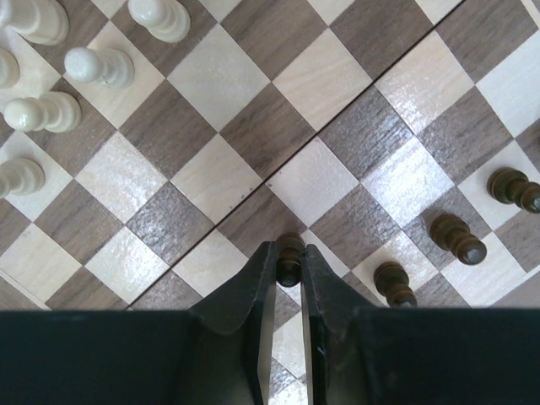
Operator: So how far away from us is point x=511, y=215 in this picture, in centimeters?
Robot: Depth: 15.8 cm.
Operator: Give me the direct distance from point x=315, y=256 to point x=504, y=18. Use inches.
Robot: That's roughly 4.7 in.
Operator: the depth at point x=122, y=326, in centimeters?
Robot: I'd say 3.3 cm.
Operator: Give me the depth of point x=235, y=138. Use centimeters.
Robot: Estimated at 15.6 cm.
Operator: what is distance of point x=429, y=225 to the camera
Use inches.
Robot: Close to 6.4 in.
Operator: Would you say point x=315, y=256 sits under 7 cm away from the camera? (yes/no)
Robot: no
